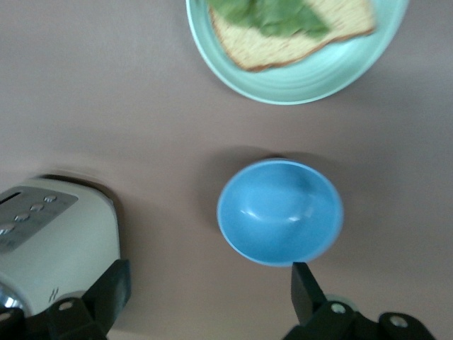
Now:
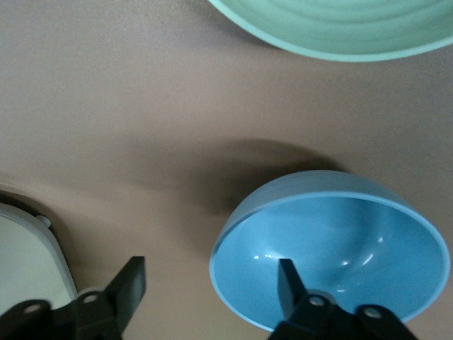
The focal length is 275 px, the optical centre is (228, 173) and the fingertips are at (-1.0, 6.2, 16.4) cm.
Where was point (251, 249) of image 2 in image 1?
[240, 205]
